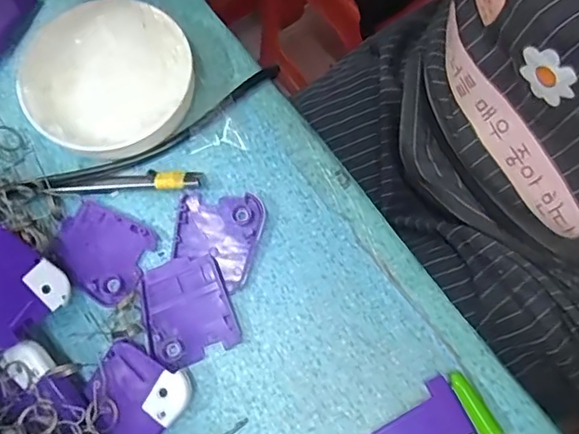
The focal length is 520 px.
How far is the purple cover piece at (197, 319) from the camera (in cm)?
31.0
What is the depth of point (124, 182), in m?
0.321
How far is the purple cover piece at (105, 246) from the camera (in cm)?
32.3
